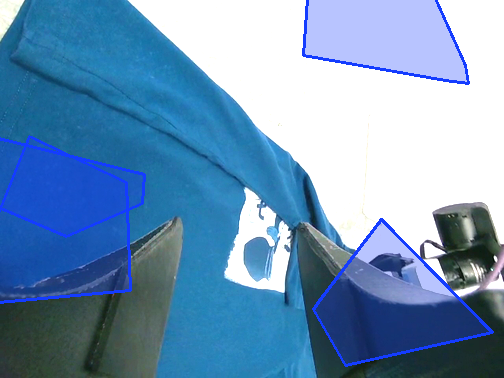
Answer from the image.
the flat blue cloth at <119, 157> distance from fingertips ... 6.1 in
